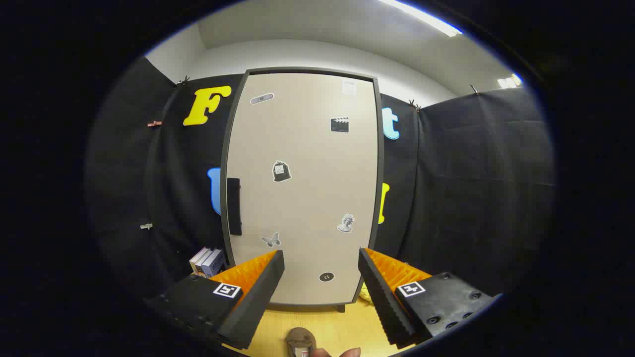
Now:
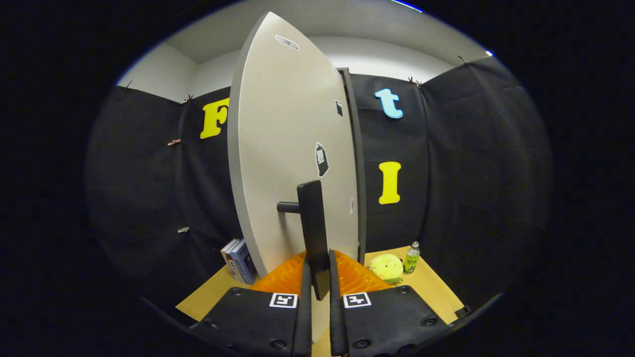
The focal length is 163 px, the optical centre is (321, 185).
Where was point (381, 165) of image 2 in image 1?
hidden
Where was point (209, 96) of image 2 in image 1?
[205, 81]
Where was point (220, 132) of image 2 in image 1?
[207, 122]
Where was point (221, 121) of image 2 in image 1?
[210, 109]
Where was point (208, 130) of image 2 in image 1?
[194, 117]
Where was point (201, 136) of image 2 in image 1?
[185, 122]
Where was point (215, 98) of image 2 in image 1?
[211, 85]
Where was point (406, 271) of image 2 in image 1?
hidden
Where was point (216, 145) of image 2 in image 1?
[198, 135]
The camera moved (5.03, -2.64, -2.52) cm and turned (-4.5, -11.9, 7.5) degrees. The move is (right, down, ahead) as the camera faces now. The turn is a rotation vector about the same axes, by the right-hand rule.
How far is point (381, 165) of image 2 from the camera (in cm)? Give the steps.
Match in image 1: hidden, so can't triangulate
Depth: about 99.2 cm
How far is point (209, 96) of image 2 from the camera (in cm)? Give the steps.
Match in image 1: (205, 81)
Lens distortion: too large to triangulate
Depth: about 72.7 cm
